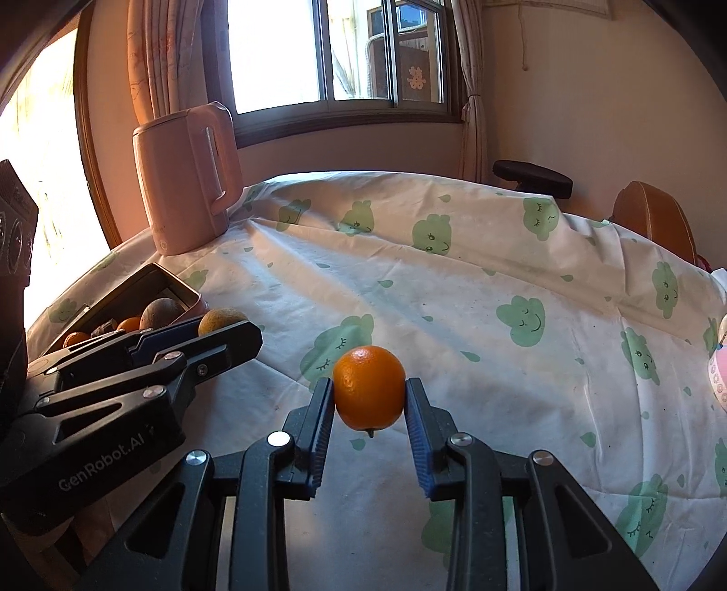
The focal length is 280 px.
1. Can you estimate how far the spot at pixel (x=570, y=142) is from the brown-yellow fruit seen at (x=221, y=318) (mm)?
2434 mm.
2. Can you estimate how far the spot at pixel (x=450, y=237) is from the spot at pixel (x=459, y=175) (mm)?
2107 mm.
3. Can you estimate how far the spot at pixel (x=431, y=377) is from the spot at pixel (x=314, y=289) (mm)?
128 mm.
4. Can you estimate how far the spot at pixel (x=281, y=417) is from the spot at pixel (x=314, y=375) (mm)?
36 mm.
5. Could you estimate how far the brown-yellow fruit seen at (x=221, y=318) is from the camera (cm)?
12.3 cm.
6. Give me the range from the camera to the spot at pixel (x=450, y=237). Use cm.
27.2 cm.
